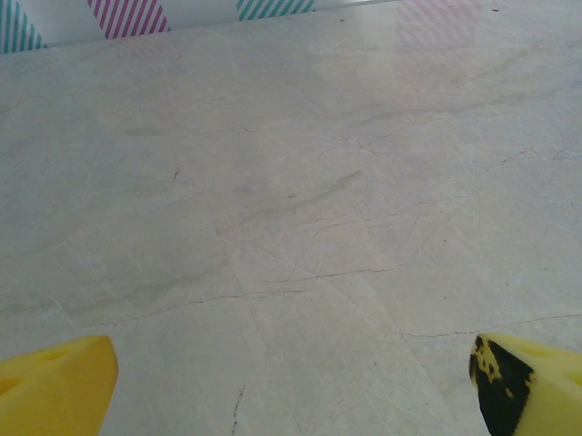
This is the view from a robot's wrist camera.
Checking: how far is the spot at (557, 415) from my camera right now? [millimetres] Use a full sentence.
In camera coordinates, the spot at (557, 415) has a depth of 65 mm.
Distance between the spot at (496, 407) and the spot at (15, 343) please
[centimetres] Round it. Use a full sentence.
The direct distance between the spot at (496, 407) and the spot at (15, 343) works out to 22 cm.
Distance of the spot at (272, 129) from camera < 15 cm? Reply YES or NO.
NO
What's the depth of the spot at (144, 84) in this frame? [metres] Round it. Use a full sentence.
The depth of the spot at (144, 84) is 0.34 m.
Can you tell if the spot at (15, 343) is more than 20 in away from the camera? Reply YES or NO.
NO
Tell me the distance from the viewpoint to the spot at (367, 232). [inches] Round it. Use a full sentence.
Looking through the camera, the spot at (367, 232) is about 8 in away.
